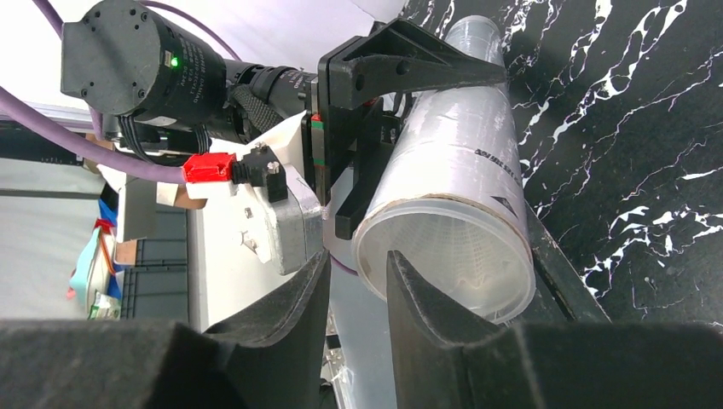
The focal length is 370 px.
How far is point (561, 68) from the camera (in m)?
0.37
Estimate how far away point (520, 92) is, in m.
0.41
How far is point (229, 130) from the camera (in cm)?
24.7
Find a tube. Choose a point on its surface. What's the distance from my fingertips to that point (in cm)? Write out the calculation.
Where the fingertips would meet: at (358, 257), depth ≈ 14.9 cm
Tube: at (445, 213), depth ≈ 12.4 cm
Ahead = object depth − fingertip depth = 12.4 − 14.9 = -2.5 cm
Right of the fingertips ≈ 3.0 cm
Down from the fingertips ≈ -1.8 cm
Straight-line distance = √(ahead² + right² + down²) = √((-2.5)² + 3.0² + (-1.8)²) = 4.3 cm
